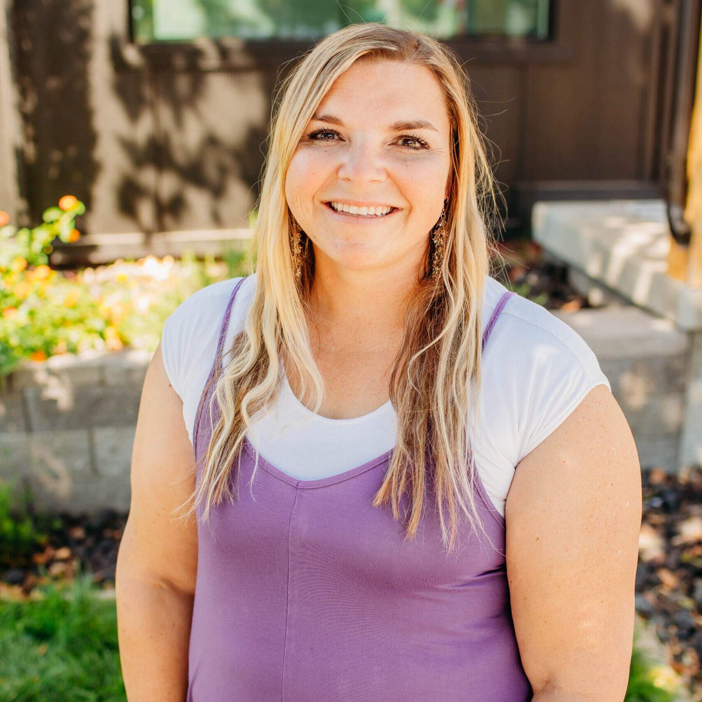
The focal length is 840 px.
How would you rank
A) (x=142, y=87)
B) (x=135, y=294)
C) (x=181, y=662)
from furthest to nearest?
(x=142, y=87)
(x=135, y=294)
(x=181, y=662)

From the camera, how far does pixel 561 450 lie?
146cm

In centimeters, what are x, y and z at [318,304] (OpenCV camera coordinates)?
(-7, -10, 183)

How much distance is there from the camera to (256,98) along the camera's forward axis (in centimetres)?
571

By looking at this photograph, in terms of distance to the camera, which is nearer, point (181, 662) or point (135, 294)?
point (181, 662)

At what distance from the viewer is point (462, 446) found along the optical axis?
4.91 ft

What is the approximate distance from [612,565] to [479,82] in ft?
16.3

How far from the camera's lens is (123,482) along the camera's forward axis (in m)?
3.79

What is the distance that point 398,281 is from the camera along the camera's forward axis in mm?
1733

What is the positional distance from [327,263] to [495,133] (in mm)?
4590

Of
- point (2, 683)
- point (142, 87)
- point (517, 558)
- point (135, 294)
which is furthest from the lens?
point (142, 87)

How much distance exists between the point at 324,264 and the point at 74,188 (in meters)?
4.36

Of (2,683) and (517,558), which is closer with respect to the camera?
(517,558)

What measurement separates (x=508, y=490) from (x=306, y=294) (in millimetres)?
649

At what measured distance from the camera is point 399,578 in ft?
4.85

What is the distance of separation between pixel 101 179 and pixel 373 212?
14.8ft

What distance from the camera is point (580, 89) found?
600 centimetres

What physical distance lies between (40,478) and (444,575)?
2.73m

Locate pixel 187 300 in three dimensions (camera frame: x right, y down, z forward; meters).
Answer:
(-0.36, -0.11, 1.84)

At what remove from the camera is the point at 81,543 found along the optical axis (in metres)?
3.63

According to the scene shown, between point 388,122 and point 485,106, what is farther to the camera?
point 485,106

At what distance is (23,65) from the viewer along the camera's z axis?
5.38 metres

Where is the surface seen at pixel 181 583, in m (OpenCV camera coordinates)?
(-0.37, 0.51, 1.85)
